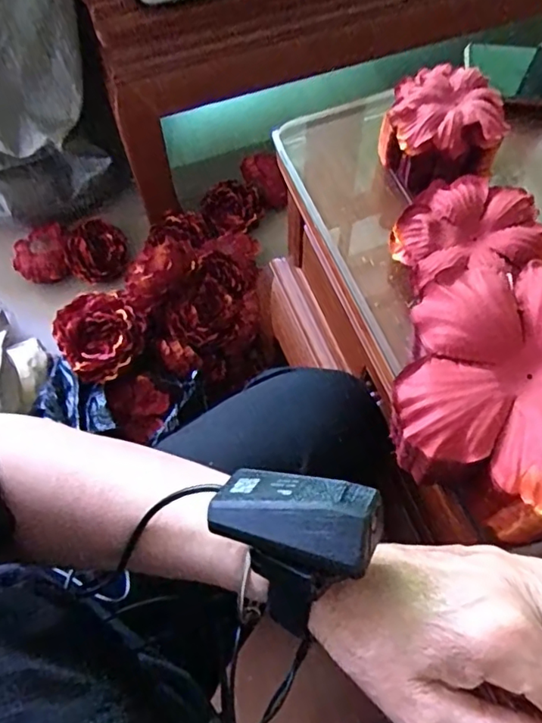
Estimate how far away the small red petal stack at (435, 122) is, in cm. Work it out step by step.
Edge pixels: (448, 63), (449, 182)
Real size: about 9.4 cm
Size in the image = sqrt((449 - 448)^2 + (182 - 63)^2) = 119 px
Focal length: about 560 px
Depth = focal length * real size / size in the image = 560 * 9.4 / 119 = 44.2 cm
